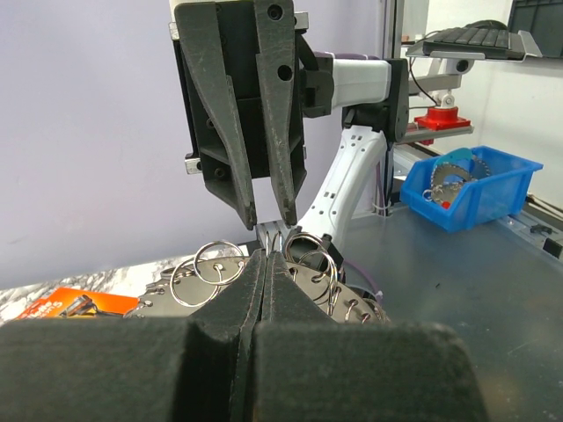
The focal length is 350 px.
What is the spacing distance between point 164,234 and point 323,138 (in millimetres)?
403

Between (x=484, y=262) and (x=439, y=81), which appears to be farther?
(x=439, y=81)

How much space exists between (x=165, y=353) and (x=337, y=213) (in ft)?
1.491

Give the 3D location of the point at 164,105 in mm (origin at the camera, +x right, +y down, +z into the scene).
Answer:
(-220, -200, 629)

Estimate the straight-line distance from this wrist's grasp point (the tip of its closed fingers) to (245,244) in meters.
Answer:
0.621

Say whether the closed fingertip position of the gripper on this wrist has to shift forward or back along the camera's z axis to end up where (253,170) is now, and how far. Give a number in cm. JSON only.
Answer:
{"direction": "forward", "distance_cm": 7.5}

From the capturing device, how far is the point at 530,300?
0.540 m

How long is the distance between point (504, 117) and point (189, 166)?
2.881 metres

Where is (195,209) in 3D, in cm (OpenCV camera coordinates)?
(-18.8, -1.2, 73.5)

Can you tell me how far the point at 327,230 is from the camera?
470 mm

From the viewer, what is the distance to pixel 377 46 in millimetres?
652

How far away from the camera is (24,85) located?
567 mm

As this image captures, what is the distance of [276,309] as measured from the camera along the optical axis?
0.083 meters

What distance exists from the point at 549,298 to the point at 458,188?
280 millimetres

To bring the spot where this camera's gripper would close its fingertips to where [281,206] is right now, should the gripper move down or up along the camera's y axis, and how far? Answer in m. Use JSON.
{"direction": "up", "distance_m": 0.023}

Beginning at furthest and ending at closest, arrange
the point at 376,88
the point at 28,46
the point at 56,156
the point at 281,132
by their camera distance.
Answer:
the point at 56,156 → the point at 28,46 → the point at 376,88 → the point at 281,132

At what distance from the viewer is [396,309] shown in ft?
1.796

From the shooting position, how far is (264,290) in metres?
0.099

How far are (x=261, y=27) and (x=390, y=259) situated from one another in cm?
56.1

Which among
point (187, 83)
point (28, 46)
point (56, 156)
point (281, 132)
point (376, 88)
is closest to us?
point (281, 132)

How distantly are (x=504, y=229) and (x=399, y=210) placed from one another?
0.218m

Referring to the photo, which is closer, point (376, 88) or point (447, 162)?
point (376, 88)

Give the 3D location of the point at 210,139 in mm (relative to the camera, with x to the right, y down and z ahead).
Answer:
(-43, -45, 203)

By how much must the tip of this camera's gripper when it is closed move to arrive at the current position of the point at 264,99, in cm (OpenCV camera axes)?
(-0.3, -7.6, 2.3)

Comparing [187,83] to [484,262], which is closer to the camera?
[187,83]

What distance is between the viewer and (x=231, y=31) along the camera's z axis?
184mm

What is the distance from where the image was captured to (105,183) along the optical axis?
668 millimetres
